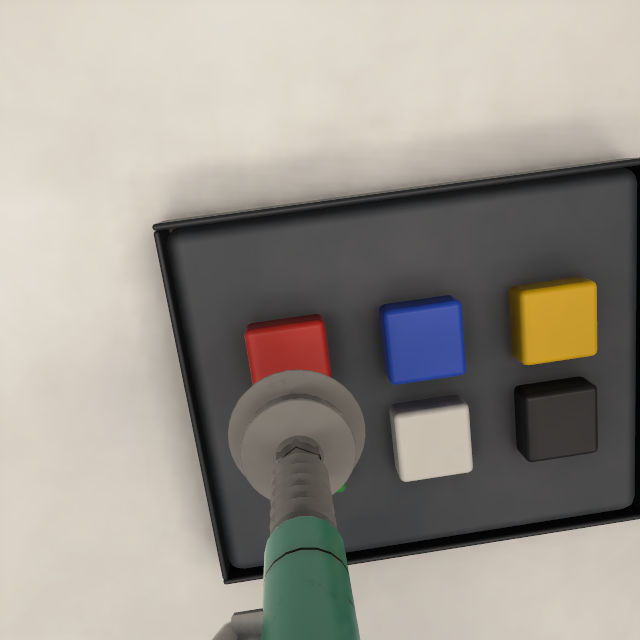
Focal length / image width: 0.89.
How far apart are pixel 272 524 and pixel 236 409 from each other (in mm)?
53

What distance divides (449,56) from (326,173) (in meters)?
0.077

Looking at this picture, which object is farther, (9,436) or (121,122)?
(9,436)

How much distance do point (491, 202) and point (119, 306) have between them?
0.601 feet

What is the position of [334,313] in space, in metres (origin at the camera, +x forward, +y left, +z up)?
(0.266, -0.007, 0.003)

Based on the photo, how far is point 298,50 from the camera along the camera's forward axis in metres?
0.258

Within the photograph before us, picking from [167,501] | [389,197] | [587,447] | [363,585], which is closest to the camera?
[389,197]

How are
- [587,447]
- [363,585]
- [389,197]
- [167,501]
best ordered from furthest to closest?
[363,585]
[167,501]
[587,447]
[389,197]

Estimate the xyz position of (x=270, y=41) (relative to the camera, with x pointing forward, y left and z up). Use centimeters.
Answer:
(25.6, 2.2, 12.5)

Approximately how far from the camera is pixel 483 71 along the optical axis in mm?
265

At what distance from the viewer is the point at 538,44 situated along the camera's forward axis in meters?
0.264

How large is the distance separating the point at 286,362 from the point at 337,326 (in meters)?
0.031

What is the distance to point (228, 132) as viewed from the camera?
0.264 m

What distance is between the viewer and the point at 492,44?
263 mm

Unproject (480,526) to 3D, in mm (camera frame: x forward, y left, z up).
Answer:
(299, -84, -108)

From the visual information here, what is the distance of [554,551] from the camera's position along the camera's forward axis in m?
0.331

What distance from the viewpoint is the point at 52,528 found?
30.6 centimetres

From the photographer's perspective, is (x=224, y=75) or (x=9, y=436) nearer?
(x=224, y=75)

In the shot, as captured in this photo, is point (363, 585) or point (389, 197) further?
point (363, 585)

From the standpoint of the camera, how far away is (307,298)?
10.35 inches

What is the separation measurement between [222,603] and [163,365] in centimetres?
14.5

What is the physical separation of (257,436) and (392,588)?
209 millimetres

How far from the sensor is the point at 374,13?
10.09 inches
